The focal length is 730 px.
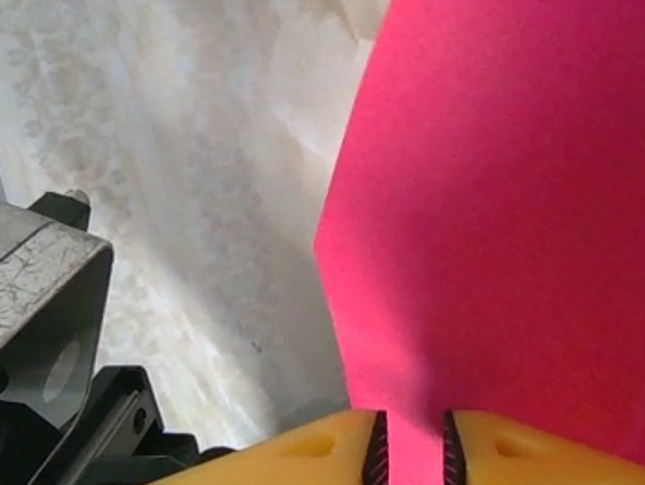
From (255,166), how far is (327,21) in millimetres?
53

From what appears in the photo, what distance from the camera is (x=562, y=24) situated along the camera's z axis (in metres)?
0.07

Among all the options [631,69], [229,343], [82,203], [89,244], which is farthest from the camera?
[229,343]

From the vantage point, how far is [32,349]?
115mm

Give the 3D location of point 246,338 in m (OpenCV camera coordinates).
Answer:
(-0.021, 0.027, 0.214)

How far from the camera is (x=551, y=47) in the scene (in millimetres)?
76

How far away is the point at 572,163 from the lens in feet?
0.26

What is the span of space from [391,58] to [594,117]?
0.085 ft

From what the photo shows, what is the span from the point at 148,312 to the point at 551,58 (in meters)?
0.25

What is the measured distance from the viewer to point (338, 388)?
0.17 m

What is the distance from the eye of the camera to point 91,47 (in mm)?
260

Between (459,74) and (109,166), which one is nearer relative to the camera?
(459,74)

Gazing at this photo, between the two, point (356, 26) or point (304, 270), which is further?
point (304, 270)

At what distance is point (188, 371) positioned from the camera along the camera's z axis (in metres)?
0.28

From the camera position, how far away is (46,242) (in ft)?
0.37

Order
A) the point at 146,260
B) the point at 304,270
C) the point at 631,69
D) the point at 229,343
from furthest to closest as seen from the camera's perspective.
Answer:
the point at 146,260, the point at 229,343, the point at 304,270, the point at 631,69

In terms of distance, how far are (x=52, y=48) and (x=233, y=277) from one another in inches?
6.47

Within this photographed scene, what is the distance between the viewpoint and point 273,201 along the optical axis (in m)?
0.17

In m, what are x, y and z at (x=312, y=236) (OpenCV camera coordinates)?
(-0.002, -0.001, 0.158)

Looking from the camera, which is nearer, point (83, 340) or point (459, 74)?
point (459, 74)

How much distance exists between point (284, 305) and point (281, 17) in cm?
7.3

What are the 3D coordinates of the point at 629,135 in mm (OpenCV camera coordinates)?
(33, -11, 75)
